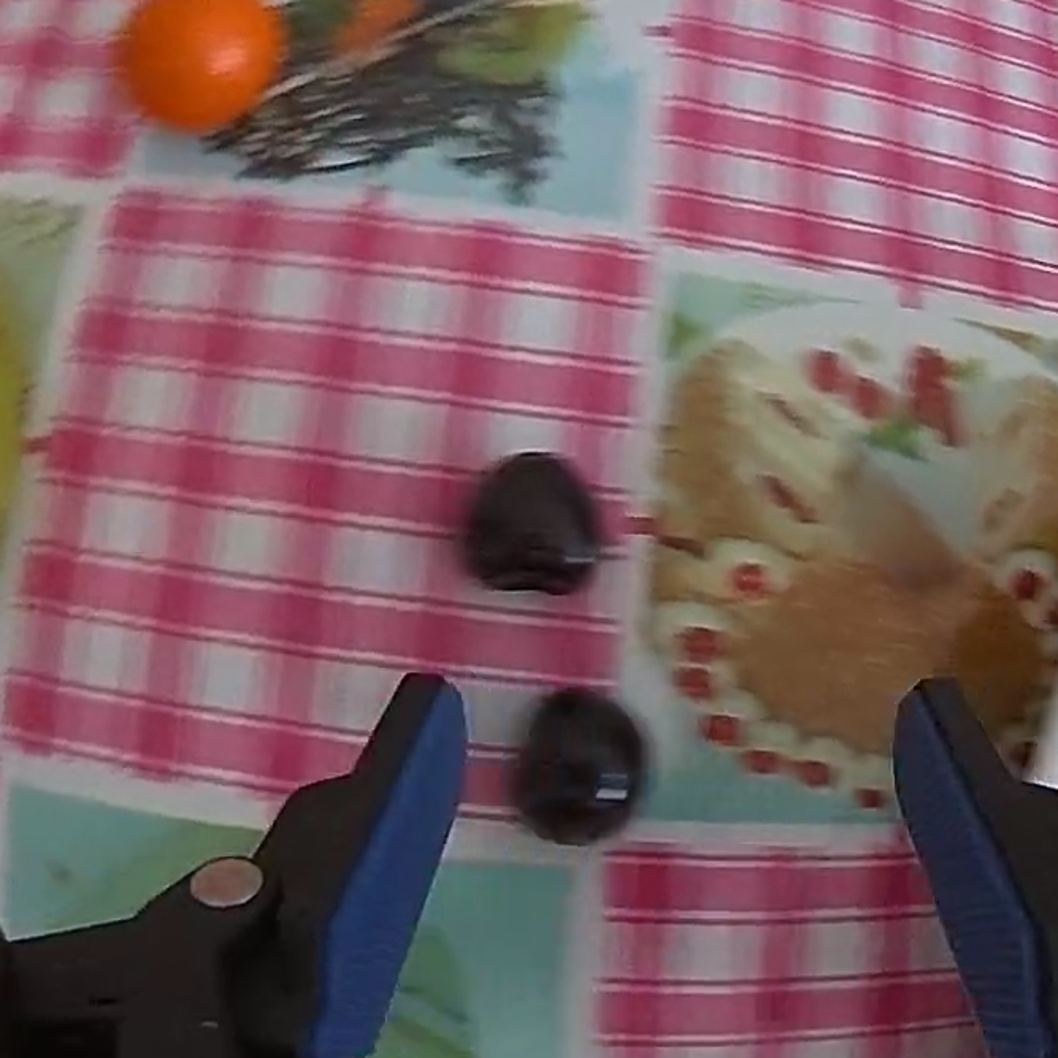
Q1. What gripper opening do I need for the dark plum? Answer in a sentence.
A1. The dark plum measures 2.4 centimeters across.

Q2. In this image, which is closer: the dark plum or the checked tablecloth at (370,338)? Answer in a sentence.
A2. In this photo, of the dark plum and the checked tablecloth, the one closer to the camera is the dark plum.

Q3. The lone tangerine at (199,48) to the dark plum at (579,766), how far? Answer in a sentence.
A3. The distance of the lone tangerine from the dark plum is about 15.8 centimeters.

